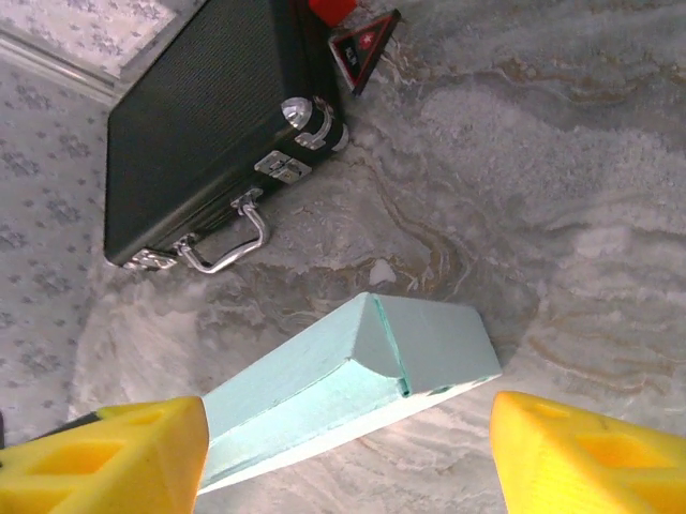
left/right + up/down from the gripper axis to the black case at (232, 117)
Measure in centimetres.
8.8 to the left and 3.2 up
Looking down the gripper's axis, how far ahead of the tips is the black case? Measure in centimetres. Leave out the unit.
27.3
